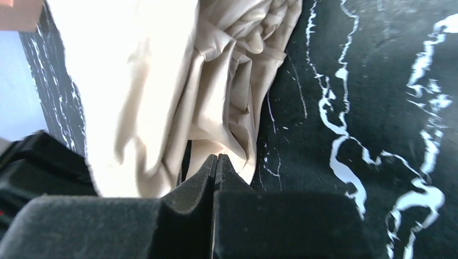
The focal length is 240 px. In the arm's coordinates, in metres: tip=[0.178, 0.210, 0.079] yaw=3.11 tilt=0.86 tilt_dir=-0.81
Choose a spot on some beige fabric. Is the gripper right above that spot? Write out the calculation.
Beige fabric: at (172, 63)
Spot straight below the gripper: (269, 133)
Error right in the image ~ -0.023 m
Error up in the image ~ 0.058 m
Image right, in the arm's axes = (cos(yaw), sin(yaw)) = (cos(3.11), sin(3.11)) = (-1.000, 0.032)
Image up, in the arm's axes = (-sin(yaw), cos(yaw)) = (-0.032, -1.000)
Move = error right * image right + error up * image up = -0.023 * (-1.000, 0.032) + 0.058 * (-0.032, -1.000) = (0.021, -0.059) m
New position = tip + move = (0.178, 0.210) + (0.021, -0.059) = (0.199, 0.151) m
Distance to move = sqrt(0.021**2 + (-0.059)**2) = 0.063 m
Lined up (within 0.02 m)? 0.063 >= 0.02, so no
